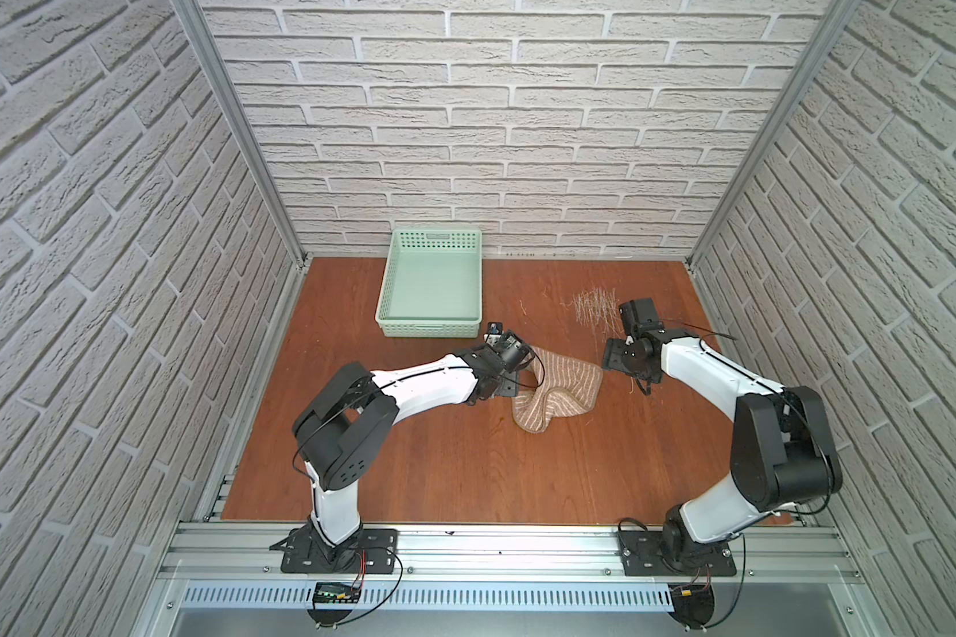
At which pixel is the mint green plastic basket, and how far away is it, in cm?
(433, 283), 117.4 cm
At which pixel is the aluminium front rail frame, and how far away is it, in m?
(528, 567), 0.752 m
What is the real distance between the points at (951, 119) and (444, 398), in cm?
81.9
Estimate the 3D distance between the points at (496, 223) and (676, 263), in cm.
55.4
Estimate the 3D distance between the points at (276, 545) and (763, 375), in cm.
108.9
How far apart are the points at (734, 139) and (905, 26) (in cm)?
33.7
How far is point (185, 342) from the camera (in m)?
0.784
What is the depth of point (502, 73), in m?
0.868
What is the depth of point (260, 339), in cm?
107.3
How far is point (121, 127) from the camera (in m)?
0.630
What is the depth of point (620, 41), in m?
0.818
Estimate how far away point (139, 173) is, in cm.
66.7
